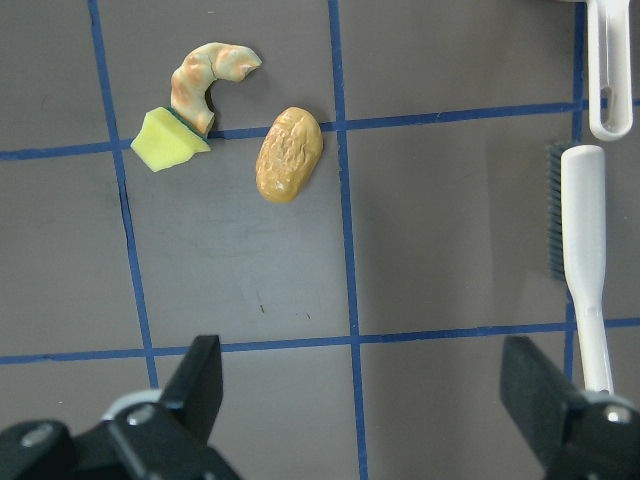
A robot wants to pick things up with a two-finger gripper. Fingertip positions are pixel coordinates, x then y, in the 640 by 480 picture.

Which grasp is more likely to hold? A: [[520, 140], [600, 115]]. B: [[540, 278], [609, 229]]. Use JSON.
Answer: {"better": "B", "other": "misses"}

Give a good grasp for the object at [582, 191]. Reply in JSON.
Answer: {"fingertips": [[531, 263], [615, 262]]}

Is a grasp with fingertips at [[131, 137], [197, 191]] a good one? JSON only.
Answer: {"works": false, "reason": "off_balance"}

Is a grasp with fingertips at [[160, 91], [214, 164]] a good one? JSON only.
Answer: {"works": true}

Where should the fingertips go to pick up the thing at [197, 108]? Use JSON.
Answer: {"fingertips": [[150, 104], [223, 97]]}

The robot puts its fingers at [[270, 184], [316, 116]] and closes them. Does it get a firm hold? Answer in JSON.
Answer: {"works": false, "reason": "finger_hits_object"}

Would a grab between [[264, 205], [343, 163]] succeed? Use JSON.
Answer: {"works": false, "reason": "slips"}

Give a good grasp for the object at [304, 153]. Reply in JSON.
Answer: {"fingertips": [[256, 141], [323, 172]]}

